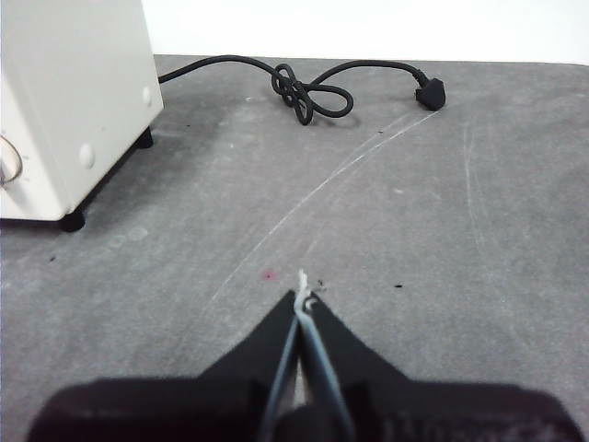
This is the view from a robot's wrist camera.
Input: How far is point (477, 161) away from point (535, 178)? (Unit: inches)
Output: They're about 2.1 inches apart.
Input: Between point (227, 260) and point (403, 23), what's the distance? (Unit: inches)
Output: About 21.0 inches, straight-line.
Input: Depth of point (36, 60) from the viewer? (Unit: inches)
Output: Close to 9.9 inches.
